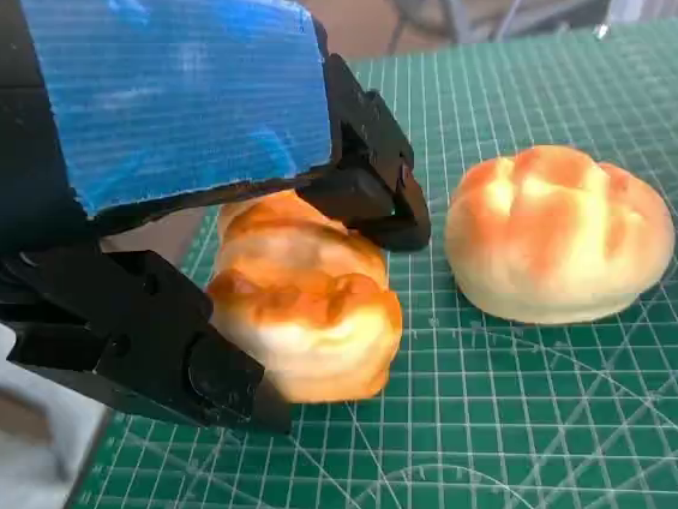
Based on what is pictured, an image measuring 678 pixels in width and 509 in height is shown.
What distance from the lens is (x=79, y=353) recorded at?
0.239 ft

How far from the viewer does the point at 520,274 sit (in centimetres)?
14.5

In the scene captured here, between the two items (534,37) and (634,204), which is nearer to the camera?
(634,204)

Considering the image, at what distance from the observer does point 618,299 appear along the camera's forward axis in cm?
14.5

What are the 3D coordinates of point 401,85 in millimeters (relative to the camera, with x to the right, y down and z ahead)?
(42, -114, 318)

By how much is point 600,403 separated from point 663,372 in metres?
0.02

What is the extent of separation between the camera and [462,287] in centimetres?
16.9

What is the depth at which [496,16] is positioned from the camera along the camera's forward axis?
3.393ft

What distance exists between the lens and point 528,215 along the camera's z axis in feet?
0.49

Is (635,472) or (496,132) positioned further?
(496,132)

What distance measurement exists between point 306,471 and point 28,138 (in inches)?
5.16

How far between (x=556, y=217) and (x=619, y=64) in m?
0.21

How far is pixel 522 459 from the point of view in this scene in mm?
140

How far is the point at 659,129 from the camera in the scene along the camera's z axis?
0.24 metres

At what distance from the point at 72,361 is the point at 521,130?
248mm

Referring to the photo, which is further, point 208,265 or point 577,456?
point 208,265

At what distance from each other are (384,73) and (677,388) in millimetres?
265

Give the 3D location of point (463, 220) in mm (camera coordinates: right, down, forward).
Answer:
(42, -12, 160)

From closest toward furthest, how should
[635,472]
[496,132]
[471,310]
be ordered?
1. [635,472]
2. [471,310]
3. [496,132]

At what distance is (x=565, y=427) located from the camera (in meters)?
0.14

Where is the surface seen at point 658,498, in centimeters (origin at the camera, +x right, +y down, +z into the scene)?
(8.8, 6.7, 12.7)

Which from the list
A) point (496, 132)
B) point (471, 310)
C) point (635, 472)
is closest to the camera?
point (635, 472)

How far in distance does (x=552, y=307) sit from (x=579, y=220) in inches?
1.10
